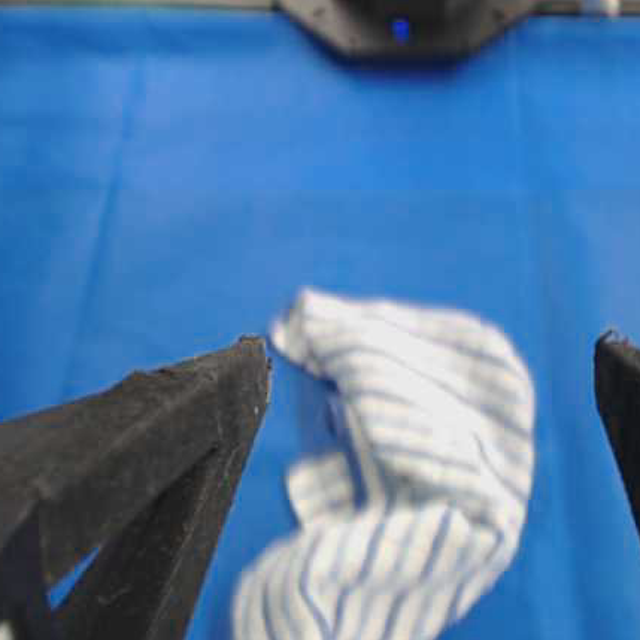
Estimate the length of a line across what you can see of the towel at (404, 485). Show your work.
True span ≈ 12.2 cm
Opposite edges: (290, 469), (527, 504)
Span in the image = sqrt((527 - 290)^2 + (504 - 469)^2) = 240 px
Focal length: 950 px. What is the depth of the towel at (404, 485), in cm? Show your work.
Distance = focal length * true span / span in the image = 950 * 12.2 / 240 = 48.3 cm
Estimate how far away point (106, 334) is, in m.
0.540
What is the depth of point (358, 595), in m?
0.451
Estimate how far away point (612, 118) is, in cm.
62.8
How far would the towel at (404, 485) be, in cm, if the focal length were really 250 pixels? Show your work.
Distance = focal length * true span / span in the image = 250 * 12.2 / 240 = 12.7 cm
